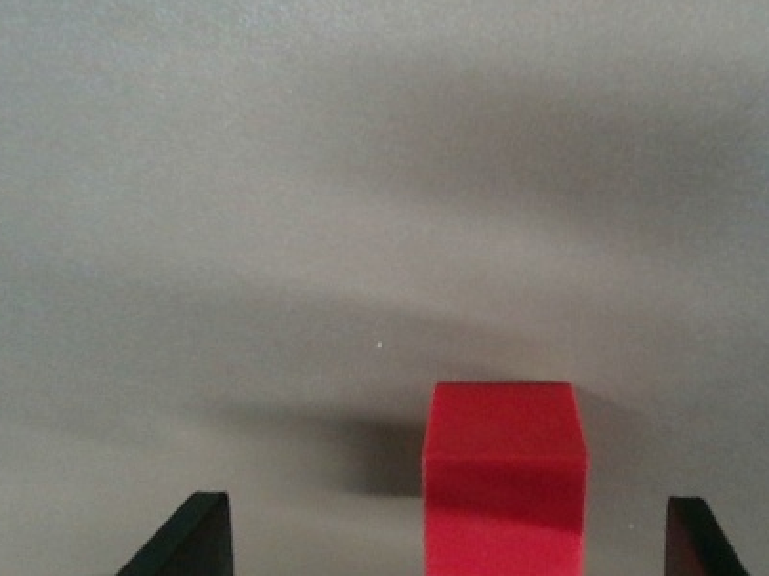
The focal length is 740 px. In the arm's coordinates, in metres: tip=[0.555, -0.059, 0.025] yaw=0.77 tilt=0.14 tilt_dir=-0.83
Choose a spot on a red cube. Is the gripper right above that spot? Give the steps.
Red cube: pixel (506, 485)
Spot straight below the gripper: (449, 543)
Error right in the picture ≈ 0.013 m
Error up in the picture ≈ 0.021 m
Picture right, in the arm's axes = (cos(yaw), sin(yaw)) = (cos(0.77), sin(0.77)) = (0.718, 0.696)
Picture up, in the arm's axes = (-sin(yaw), cos(yaw)) = (-0.696, 0.718)
Move = error right × picture right + error up × picture up = 0.013 × (0.718, 0.696) + 0.021 × (-0.696, 0.718) = (-0.005, 0.024) m
Target = tip + move = (0.555, -0.059) + (-0.005, 0.024) = (0.550, -0.035) m
Length of the move = √((-0.005)² + 0.024²) = 0.025 m
Lined up (within 0.02 m)? 0.025 ≥ 0.02, so no
